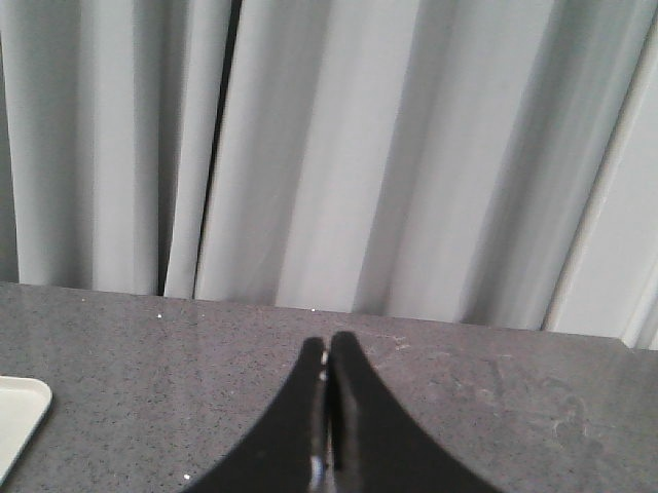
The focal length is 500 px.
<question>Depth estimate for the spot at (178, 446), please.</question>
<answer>approximately 49.4 cm</answer>
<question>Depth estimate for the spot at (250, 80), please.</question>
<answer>approximately 61.4 cm</answer>
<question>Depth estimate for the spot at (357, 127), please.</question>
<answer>approximately 66.5 cm</answer>
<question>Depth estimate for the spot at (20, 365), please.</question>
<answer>approximately 56.1 cm</answer>
